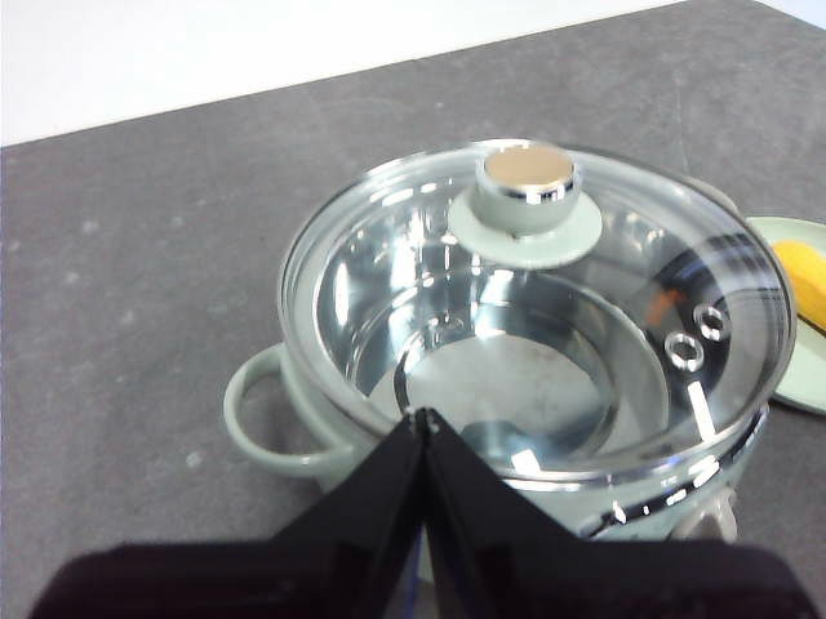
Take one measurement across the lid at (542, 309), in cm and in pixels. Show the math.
Real size ≈ 23.7 cm
Opposite edges: (302, 232), (775, 384)
Size in pixels = √((775 - 302)² + (384 - 232)²) = 497 px
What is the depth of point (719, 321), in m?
0.292
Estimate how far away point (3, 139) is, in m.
0.659
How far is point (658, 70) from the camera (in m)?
0.765
